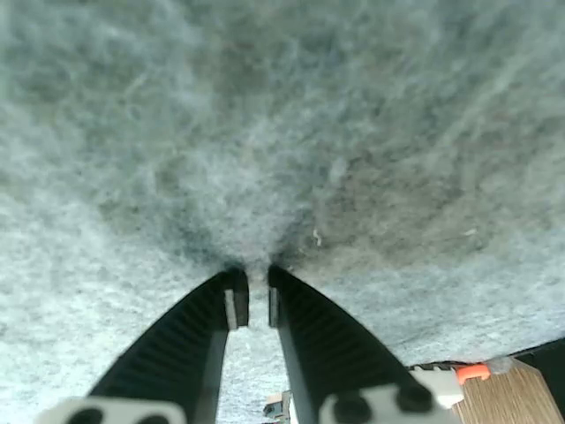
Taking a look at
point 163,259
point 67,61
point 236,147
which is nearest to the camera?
point 67,61

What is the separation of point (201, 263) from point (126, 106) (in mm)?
62

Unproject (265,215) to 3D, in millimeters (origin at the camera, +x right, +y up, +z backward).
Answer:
(-4, -1, -110)

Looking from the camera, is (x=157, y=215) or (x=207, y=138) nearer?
(x=207, y=138)

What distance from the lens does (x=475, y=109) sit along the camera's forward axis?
0.086 m

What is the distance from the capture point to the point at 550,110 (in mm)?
88

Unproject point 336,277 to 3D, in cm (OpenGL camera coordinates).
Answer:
(2.1, -2.4, -14.7)

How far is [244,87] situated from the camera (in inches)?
2.96

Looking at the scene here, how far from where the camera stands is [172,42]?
0.219 ft

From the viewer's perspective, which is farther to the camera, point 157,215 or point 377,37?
point 157,215

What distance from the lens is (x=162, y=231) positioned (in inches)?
4.40

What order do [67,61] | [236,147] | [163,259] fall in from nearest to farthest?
[67,61] < [236,147] < [163,259]

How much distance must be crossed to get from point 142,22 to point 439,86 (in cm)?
5.6

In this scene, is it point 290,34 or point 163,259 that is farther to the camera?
point 163,259

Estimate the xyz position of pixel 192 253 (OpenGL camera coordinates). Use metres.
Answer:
(-0.027, -0.013, -0.122)

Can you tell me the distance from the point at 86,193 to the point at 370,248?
8.5 cm

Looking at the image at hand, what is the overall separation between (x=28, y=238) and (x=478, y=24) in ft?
0.378

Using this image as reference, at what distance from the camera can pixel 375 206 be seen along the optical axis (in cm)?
11.1

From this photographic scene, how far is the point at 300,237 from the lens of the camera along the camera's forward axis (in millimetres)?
121

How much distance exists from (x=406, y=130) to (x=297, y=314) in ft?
0.182

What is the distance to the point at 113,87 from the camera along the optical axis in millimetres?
72

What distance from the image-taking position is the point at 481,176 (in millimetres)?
105

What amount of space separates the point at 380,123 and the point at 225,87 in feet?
0.112
